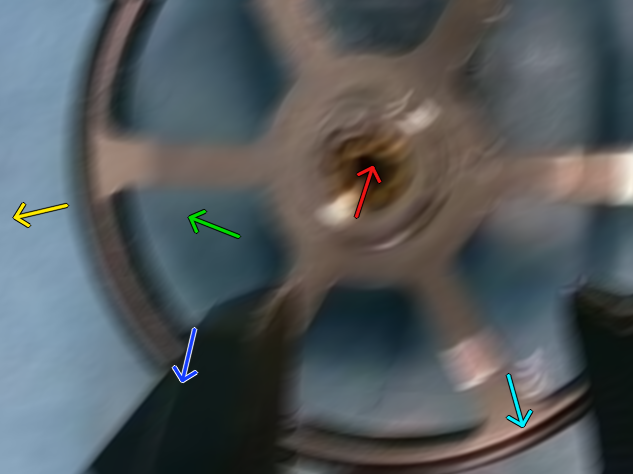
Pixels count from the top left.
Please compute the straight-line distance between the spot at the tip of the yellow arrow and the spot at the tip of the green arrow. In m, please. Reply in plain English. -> approx 0.030 m
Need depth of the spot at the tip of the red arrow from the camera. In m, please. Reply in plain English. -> Its depth is about 0.114 m.
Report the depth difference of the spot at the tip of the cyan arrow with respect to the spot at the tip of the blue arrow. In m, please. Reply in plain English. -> Something like 0.049 m.
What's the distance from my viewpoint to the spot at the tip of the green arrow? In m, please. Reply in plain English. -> It's roughly 0.131 m from the lens.
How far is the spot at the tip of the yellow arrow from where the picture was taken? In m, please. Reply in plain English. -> It's 0.137 m away.
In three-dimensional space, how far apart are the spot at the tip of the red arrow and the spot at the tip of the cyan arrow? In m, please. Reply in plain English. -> Best guess: 0.050 m.
